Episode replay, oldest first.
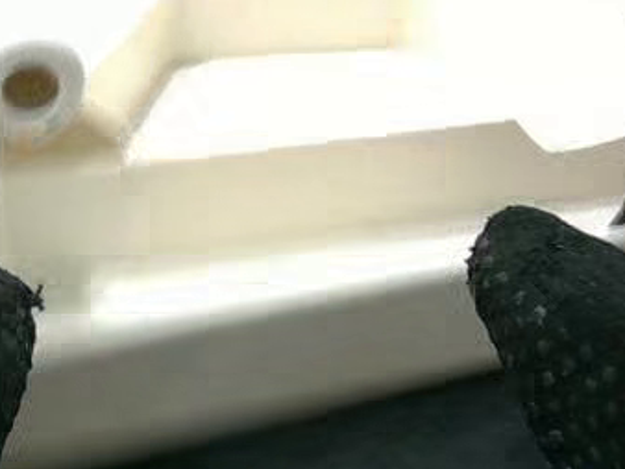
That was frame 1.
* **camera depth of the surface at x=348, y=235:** 0.214 m
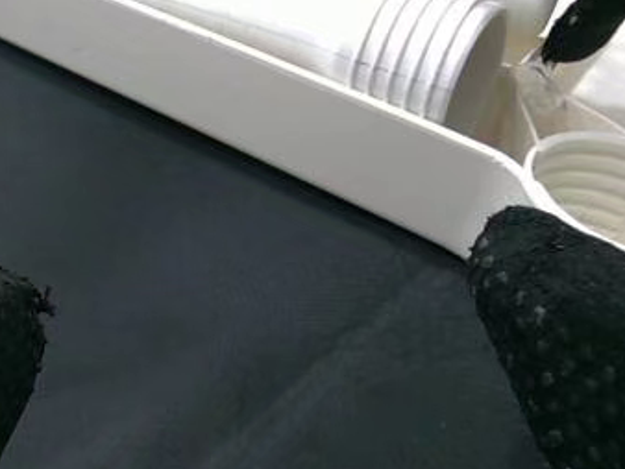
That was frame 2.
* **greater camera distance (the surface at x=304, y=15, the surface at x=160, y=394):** The surface at x=304, y=15
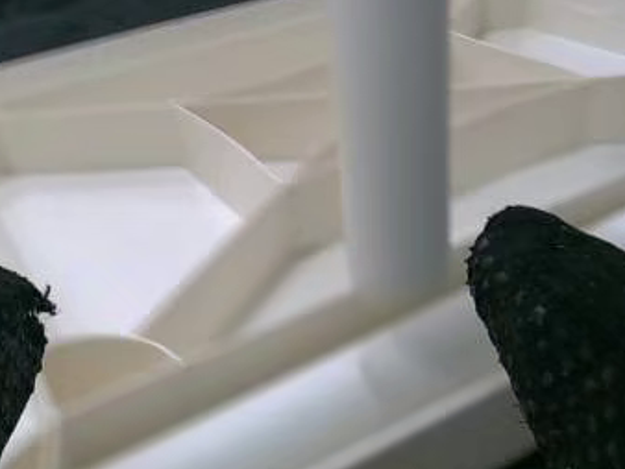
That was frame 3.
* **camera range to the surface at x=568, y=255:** 0.089 m
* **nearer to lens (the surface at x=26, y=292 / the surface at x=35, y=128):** The surface at x=26, y=292
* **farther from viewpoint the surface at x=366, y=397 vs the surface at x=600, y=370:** The surface at x=366, y=397
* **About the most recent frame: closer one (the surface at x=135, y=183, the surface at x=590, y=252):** The surface at x=590, y=252
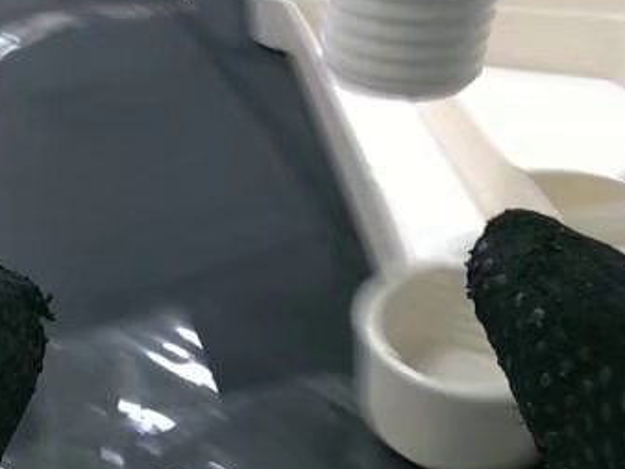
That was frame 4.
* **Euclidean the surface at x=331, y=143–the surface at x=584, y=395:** 0.304 m
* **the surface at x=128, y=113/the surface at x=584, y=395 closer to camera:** The surface at x=584, y=395
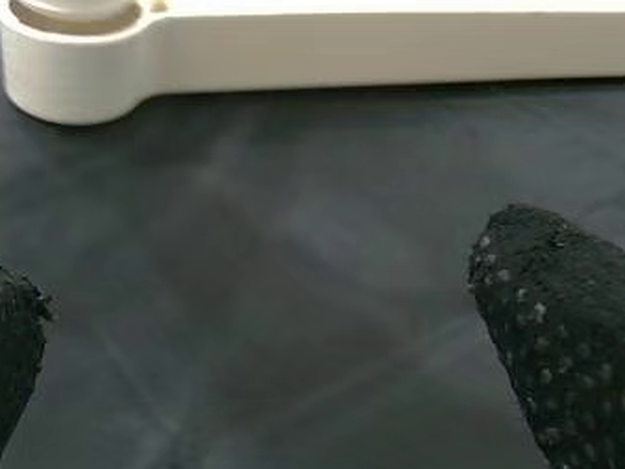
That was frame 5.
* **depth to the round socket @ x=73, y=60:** 0.245 m
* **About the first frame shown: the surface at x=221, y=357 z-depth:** 0.133 m
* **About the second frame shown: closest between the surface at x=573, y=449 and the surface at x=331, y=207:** The surface at x=573, y=449
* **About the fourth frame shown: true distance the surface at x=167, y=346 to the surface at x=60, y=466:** 0.059 m
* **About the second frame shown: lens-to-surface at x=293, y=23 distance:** 0.230 m
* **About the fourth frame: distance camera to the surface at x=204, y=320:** 0.275 m
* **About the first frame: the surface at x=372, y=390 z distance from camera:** 0.166 m
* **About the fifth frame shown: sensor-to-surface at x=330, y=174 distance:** 0.282 m
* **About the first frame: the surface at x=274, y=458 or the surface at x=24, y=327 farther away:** The surface at x=274, y=458
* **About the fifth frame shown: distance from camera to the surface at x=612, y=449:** 0.076 m
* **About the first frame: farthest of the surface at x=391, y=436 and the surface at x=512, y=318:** The surface at x=391, y=436
